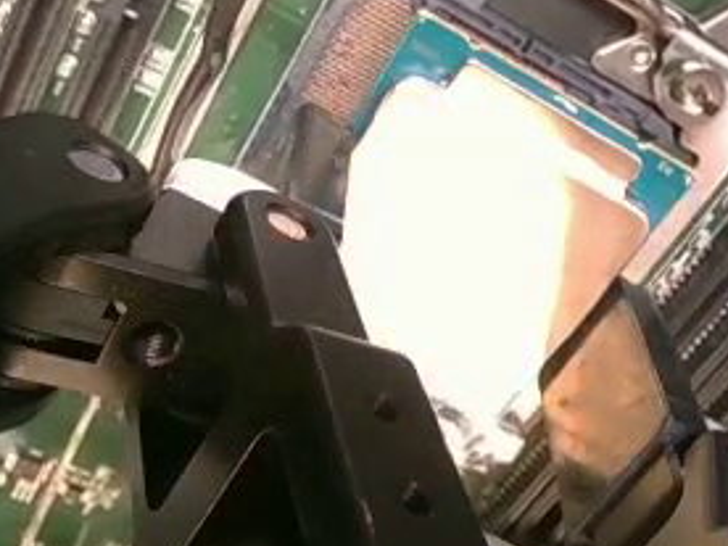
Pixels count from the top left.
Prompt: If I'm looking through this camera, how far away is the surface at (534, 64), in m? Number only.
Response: 0.138

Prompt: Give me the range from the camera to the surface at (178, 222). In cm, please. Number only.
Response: 11.4

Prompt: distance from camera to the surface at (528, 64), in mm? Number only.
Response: 137

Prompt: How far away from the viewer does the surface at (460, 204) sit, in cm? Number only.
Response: 13.9

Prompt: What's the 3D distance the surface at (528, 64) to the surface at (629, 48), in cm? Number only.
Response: 1.5

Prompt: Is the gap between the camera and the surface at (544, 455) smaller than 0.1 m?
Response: No.

